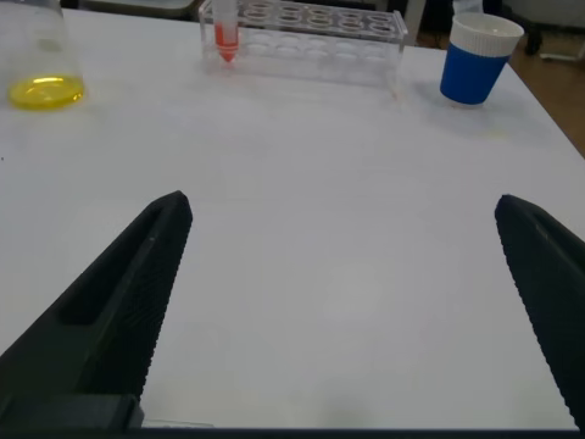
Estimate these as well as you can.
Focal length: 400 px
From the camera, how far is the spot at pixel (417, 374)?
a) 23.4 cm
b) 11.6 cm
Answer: a
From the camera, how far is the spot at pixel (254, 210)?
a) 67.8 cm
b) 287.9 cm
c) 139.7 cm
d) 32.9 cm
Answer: d
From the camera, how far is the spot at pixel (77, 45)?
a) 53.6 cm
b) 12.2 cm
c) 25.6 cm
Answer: a
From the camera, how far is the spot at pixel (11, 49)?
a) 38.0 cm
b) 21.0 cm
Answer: a
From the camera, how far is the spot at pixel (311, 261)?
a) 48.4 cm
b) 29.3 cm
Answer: b
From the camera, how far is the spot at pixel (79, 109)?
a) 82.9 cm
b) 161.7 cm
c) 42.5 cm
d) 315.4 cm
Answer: c
